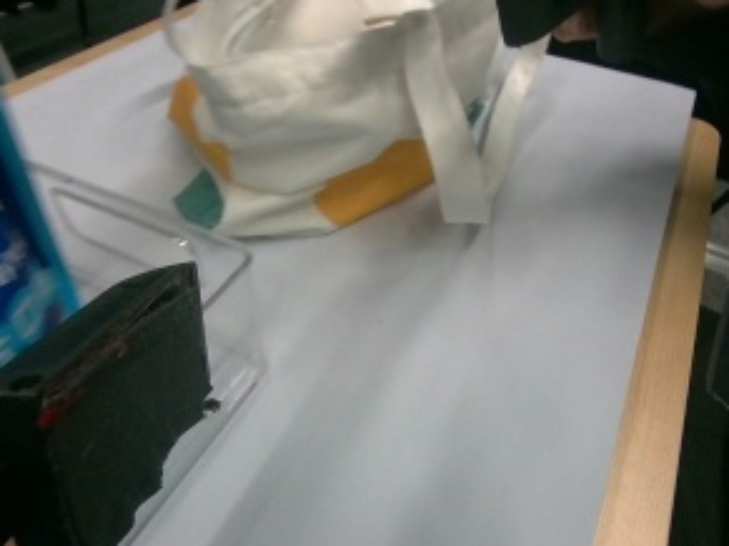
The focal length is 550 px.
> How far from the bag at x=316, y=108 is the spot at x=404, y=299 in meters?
0.113 m
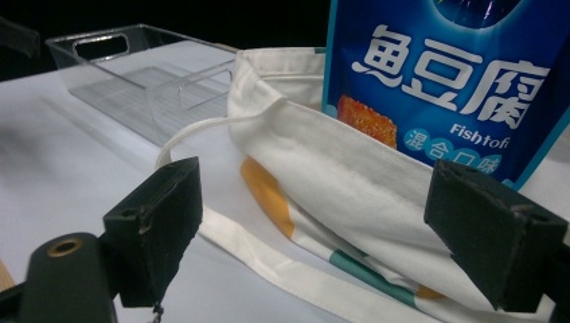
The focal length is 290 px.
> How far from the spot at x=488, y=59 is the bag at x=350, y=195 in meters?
0.114 m
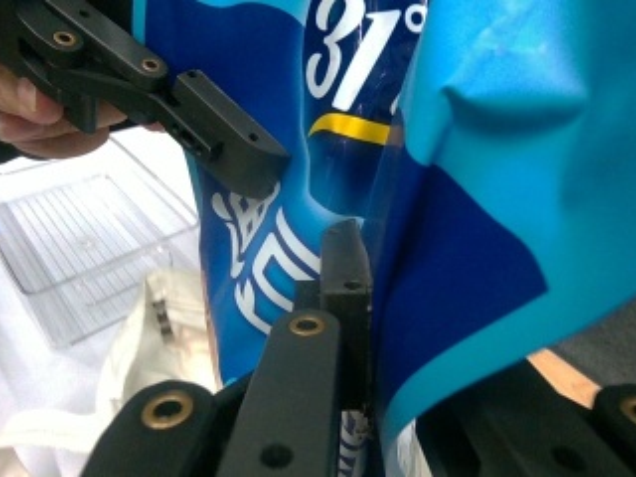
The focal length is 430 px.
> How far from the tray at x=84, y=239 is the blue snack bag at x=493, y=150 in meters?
0.524 m
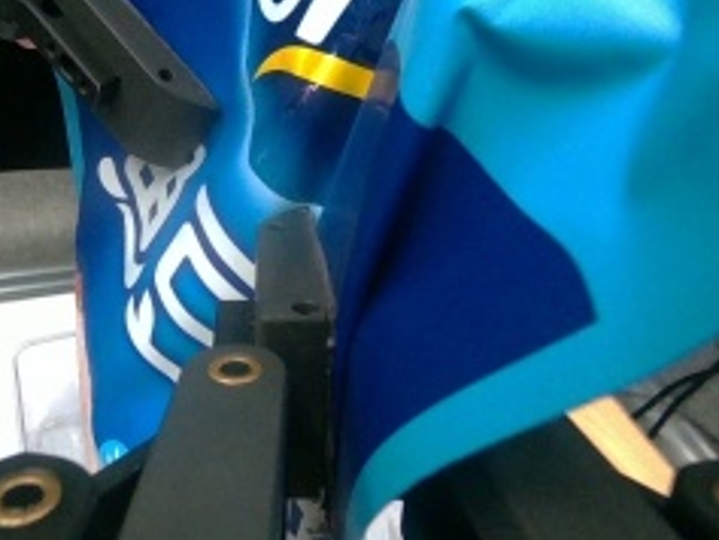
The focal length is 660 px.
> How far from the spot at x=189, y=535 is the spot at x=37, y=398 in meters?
0.392 m
